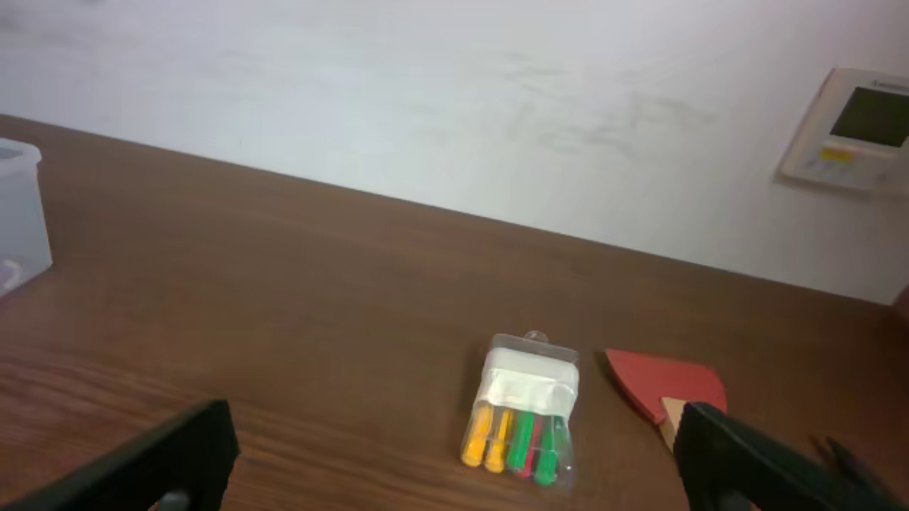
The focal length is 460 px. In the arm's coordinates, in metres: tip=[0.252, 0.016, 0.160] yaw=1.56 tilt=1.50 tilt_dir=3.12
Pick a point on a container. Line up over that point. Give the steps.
Container: pixel (23, 233)
Going straight down, the gripper lands: below the picture
Gap right in the picture ≈ -0.304 m
Gap up in the picture ≈ 0.238 m
Picture right, in the arm's axes = (cos(yaw), sin(yaw)) = (cos(1.56), sin(1.56)) = (0.011, 1.000)
Picture up, in the arm's axes = (-sin(yaw), cos(yaw)) = (-1.000, 0.011)
Move = gap right × picture right + gap up × picture up = -0.304 × (0.011, 1.000) + 0.238 × (-1.000, 0.011) = (-0.241, -0.301) m
Target = tip + move = (0.252, 0.016) + (-0.241, -0.301) = (0.011, -0.285) m
Distance to move = √((-0.241)² + (-0.301)²) = 0.386 m
Lined up already (within 0.02 m)? 0.386 ≥ 0.02, so no
